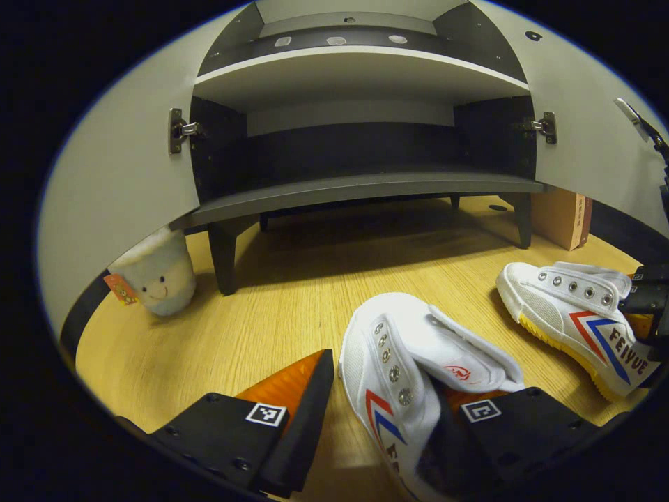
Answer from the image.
Of pixel x=250, y=307 and pixel x=251, y=254, is the latter farther from the camera? Answer yes or no.

Yes

Looking at this photo, what's the depth of pixel x=532, y=334 in m? Leave out the unit.

0.133

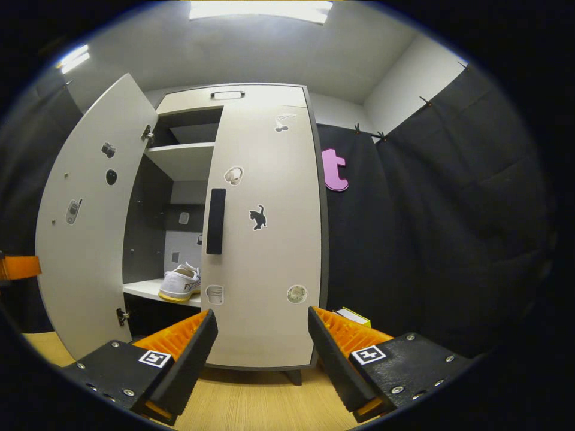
Of pixel x=174, y=343 and pixel x=372, y=113, is the latter farther from the camera? Answer yes or no.

Yes

Looking at this photo, what's the depth of pixel x=124, y=255 in m? Leave out the unit.

0.349

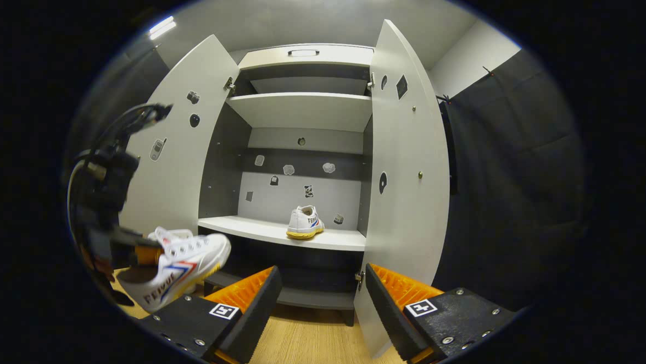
Of pixel x=367, y=165 and pixel x=293, y=241, is the latter farther from the camera? Answer yes or no.

No

Looking at this photo, what's the depth of pixel x=452, y=228 in m? Leave out the unit.

0.719

